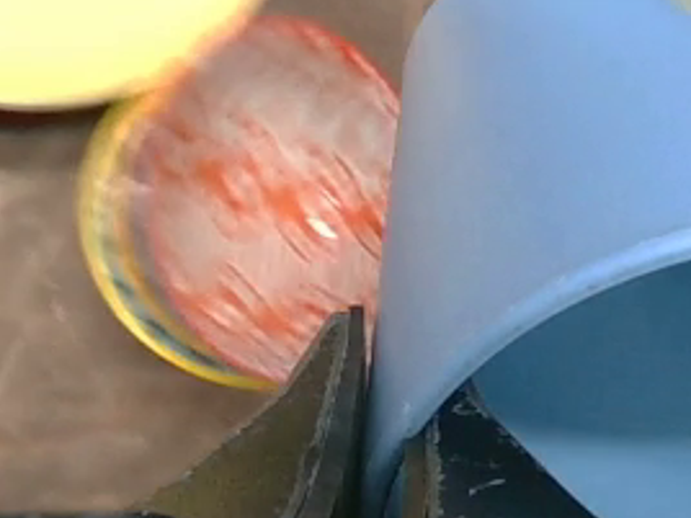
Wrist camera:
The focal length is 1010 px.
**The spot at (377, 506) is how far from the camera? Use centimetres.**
Close to 8.4 centimetres.

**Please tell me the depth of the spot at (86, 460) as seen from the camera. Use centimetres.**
About 40.7 centimetres from the camera.

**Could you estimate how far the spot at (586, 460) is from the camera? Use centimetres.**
About 17.0 centimetres.

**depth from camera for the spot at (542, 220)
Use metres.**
Around 0.108 metres.

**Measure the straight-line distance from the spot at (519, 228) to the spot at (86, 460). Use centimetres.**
They're about 33.0 centimetres apart.

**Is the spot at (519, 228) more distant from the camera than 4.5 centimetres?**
yes

